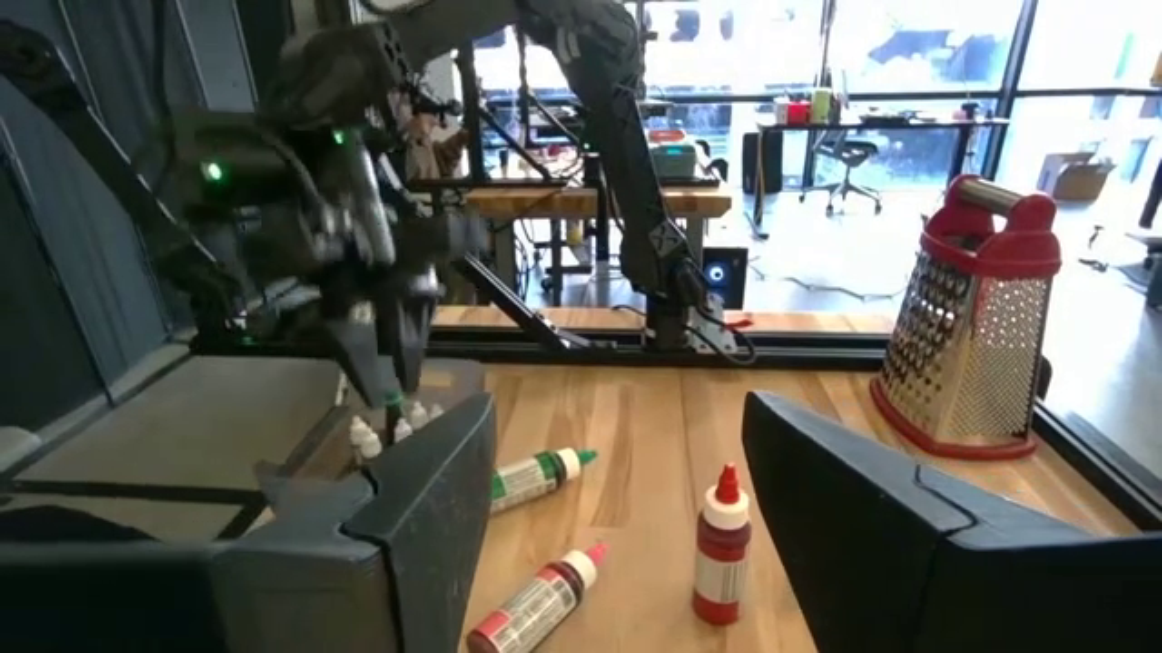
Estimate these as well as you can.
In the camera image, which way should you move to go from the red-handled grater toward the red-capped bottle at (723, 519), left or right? left
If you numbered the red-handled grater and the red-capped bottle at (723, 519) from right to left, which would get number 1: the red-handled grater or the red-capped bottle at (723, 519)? the red-handled grater
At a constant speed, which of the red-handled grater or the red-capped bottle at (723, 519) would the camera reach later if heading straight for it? the red-handled grater
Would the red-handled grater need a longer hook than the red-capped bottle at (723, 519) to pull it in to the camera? yes
